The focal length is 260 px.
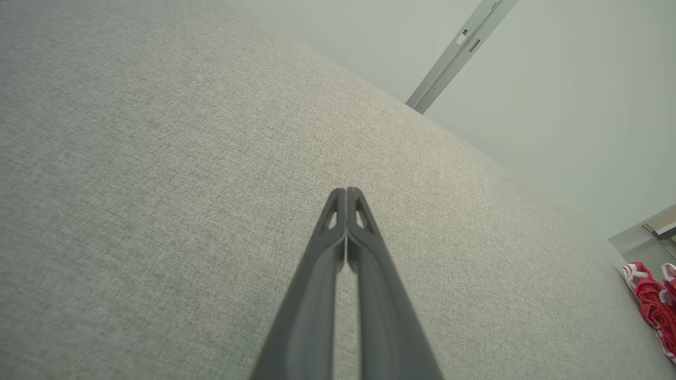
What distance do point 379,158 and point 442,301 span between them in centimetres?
14.6

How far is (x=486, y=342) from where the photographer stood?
195 millimetres

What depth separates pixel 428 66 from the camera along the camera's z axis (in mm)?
704

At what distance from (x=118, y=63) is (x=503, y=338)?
387 mm

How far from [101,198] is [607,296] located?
0.558m

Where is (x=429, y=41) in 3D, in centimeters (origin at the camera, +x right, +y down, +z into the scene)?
(24.0, -36.7, 66.4)

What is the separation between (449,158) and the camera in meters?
0.360

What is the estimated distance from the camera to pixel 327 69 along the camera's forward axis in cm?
37.7

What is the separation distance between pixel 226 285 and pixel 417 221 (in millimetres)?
168

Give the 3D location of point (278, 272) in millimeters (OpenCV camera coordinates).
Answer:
(-37, 56, 158)

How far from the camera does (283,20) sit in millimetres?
687

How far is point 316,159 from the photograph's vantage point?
23.0 cm

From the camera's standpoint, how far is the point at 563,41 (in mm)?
614

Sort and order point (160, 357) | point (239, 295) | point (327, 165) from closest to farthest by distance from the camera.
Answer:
1. point (160, 357)
2. point (239, 295)
3. point (327, 165)

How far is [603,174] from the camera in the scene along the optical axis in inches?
32.02

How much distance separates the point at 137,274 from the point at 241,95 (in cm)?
17.2

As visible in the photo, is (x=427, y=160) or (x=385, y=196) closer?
(x=385, y=196)

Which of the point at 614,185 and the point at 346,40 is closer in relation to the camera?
the point at 346,40

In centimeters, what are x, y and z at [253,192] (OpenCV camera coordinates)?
(-5.9, 0.8, 18.2)

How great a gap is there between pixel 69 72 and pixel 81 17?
0.309 ft

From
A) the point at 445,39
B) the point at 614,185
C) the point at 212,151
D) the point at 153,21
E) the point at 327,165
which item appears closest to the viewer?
the point at 212,151

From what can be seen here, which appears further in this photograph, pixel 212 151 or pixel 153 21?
pixel 153 21

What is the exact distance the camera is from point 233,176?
183 mm
